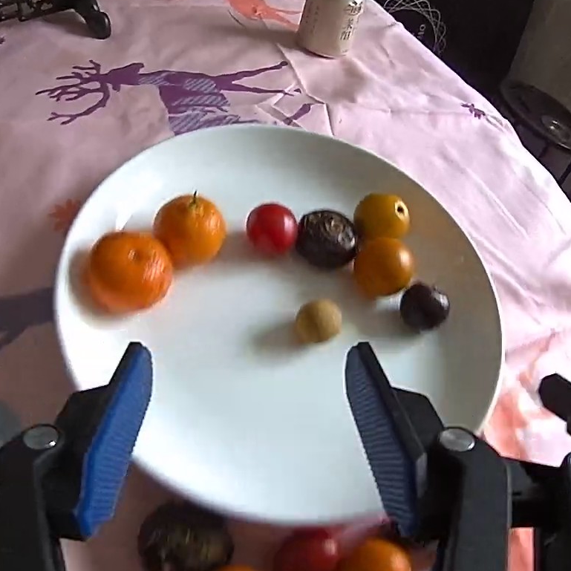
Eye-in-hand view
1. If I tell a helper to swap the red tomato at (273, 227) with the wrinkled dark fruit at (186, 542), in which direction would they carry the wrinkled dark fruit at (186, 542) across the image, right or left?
Right.
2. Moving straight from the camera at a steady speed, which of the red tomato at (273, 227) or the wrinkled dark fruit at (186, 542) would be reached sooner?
The wrinkled dark fruit.
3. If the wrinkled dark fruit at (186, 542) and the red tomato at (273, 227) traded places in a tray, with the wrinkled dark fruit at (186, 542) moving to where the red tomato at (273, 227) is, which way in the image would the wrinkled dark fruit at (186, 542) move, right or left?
Right.
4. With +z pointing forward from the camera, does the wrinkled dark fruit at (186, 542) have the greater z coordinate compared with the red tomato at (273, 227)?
No.
